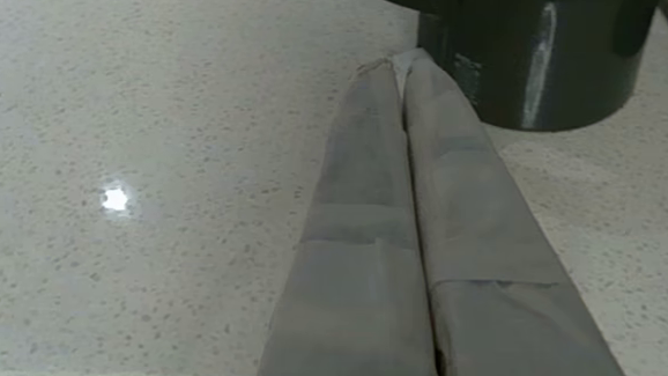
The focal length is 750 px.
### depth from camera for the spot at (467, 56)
43.4 cm

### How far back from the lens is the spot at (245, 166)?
44.6 cm

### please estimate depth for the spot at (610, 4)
39.2 cm

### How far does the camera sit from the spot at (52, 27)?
55.4 cm

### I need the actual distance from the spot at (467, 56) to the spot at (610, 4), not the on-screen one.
8.3 cm

